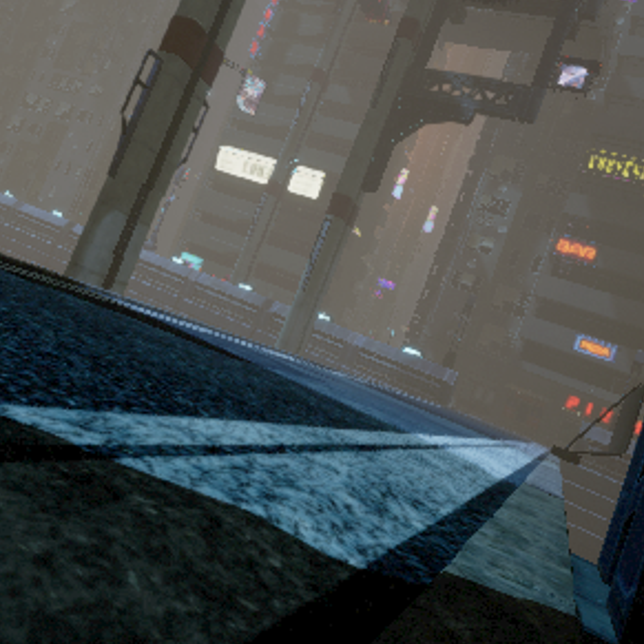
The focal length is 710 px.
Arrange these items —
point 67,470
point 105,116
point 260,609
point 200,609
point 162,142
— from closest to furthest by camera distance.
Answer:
point 200,609, point 260,609, point 67,470, point 162,142, point 105,116

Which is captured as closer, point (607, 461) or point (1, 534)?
point (1, 534)

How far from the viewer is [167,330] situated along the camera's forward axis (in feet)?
19.2

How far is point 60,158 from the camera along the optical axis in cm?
7035

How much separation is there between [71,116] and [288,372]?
237 feet

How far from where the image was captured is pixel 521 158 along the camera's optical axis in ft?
179

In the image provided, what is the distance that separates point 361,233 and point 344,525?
67.8m

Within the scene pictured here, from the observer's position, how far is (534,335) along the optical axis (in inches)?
2019

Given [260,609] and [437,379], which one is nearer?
[260,609]

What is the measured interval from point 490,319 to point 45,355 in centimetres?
5435

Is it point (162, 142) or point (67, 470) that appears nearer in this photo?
point (67, 470)

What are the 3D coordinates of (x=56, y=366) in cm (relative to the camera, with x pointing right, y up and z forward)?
(-82, -14, 212)

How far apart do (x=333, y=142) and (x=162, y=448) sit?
200 ft

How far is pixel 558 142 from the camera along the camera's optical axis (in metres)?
55.6

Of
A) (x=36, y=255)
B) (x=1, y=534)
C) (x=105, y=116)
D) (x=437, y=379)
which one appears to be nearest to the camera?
(x=1, y=534)

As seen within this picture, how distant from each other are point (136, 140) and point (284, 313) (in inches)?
1161

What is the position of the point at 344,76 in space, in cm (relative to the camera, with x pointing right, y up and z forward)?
(197, 2153, 6112)

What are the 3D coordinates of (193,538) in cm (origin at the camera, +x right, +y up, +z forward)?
(-22, -35, 122)

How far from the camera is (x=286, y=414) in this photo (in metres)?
3.57

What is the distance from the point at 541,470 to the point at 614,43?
180ft

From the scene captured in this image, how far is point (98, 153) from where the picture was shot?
230ft

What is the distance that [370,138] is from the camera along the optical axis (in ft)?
107

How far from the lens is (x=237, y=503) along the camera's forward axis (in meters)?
1.55
